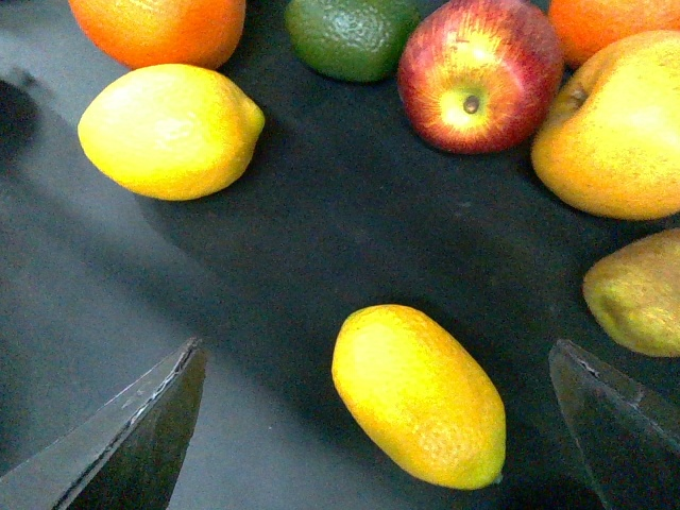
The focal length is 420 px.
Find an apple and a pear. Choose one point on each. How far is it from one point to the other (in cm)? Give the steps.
Apple: pixel (478, 72), depth ≈ 19.3 cm
Pear: pixel (638, 292), depth ≈ 18.1 cm
Offset across the image ≈ 11.9 cm
Depth offset = 19.3 - 18.1 = 1.2 cm
Distance = √(offset across the image² + depth offset²) = √(11.9² + 1.2²) = 12.0 cm
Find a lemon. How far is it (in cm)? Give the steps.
Location: (420, 393)
Opposite edges: (344, 320), (501, 477)
Apparent size = √((501 - 344)² + (477 - 320)²) = 222 px
Actual size ≈ 8.6 cm
Depth = focal length × actual size / apparent size = 420 × 8.6 / 222 = 16.3 cm
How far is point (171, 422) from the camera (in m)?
0.08
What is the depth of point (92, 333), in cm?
21.0
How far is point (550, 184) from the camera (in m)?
0.21
